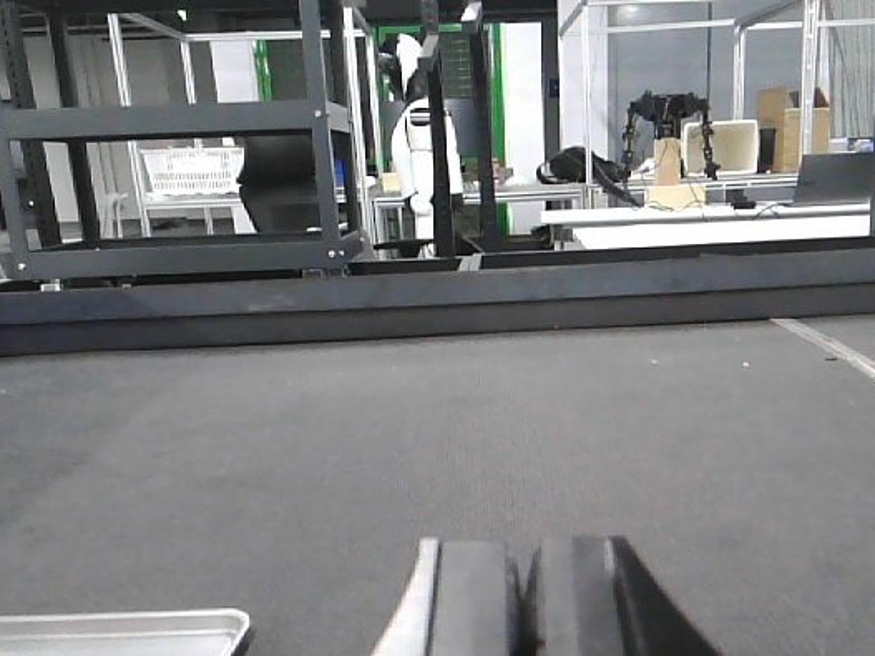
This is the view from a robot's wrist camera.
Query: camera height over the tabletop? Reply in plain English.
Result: It's 24.5 cm up.
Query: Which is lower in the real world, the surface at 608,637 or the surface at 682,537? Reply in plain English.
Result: The surface at 682,537 is lower.
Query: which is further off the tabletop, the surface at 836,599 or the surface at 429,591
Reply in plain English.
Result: It's the surface at 429,591.
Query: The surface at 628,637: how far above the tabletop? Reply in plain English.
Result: Its height is 19.3 cm.
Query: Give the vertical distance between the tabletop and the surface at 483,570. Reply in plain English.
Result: Its height is 19.3 cm.
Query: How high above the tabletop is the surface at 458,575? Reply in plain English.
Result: It's 19.3 cm up.
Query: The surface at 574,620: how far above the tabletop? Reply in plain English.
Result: Its height is 19.3 cm.
